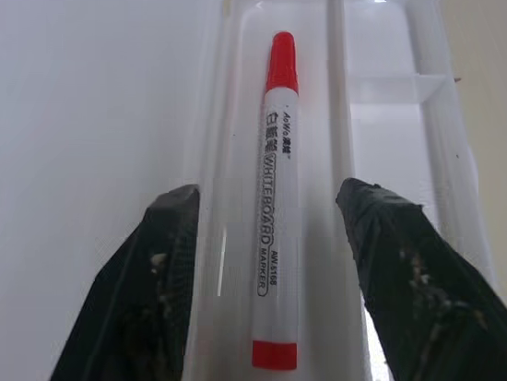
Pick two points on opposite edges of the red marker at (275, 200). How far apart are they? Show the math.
Physical size: about 1.5 cm
Endpoints: (255, 200), (297, 202)
Apparent size = sqrt((297 - 255)^2 + (202 - 200)^2) = 42 px
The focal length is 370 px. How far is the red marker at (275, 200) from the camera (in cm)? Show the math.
Depth = focal length * physical size / apparent size = 370 * 1.5 / 42 = 13.2 cm
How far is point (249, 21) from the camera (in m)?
0.171
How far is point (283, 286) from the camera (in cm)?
11.3
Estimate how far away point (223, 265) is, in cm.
12.6
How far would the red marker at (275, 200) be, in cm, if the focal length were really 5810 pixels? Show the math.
Depth = focal length * physical size / apparent size = 5810 * 1.5 / 42 = 207.5 cm
